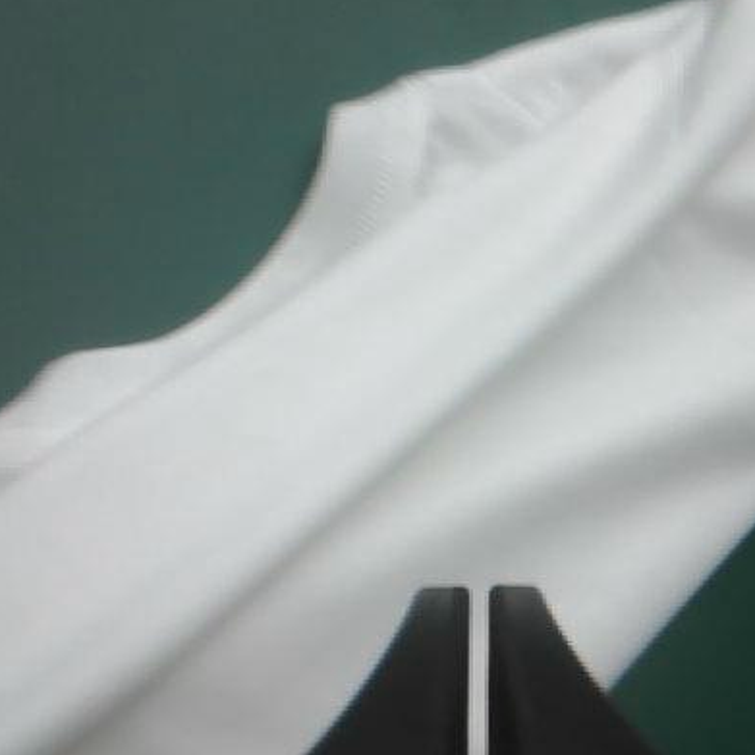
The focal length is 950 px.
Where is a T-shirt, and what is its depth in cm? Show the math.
Pixel: (447, 373)
Endpoints: (276, 247), (628, 665)
Apparent size = √((628 - 276)² + (665 - 247)²) = 546 px
True size ≈ 15.0 cm
Distance from the camera = focal length × true size / apparent size = 950 × 15.0 / 546 = 26.1 cm
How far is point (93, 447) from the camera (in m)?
0.231
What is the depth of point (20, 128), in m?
0.251
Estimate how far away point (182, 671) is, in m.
0.234
